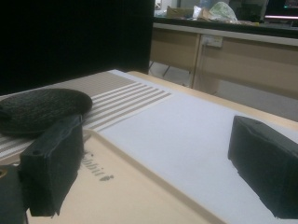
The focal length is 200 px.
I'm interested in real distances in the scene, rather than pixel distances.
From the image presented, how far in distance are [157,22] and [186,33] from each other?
213 millimetres

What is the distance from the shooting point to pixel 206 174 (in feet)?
1.010

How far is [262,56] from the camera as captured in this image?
1006mm

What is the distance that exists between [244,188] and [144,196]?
14.2 cm

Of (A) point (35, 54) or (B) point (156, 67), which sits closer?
(A) point (35, 54)

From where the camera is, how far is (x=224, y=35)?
1069mm

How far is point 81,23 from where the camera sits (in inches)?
27.15

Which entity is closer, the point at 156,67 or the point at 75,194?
the point at 75,194

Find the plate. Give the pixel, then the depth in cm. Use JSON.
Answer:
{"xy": [40, 109], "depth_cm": 41.5}

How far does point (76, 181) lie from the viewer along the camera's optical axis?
273mm

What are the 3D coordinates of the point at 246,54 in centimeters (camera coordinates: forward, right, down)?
(104.8, 49.1, -29.0)

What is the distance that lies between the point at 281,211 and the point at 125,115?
0.383 meters

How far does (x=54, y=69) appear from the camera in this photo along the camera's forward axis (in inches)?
26.23

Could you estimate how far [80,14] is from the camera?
67.7 cm

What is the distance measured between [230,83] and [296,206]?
3.806ft

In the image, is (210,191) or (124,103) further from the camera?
(124,103)

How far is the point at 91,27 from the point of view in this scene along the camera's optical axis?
0.722 m

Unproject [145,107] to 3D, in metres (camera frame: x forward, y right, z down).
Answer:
(0.480, -0.008, -0.010)
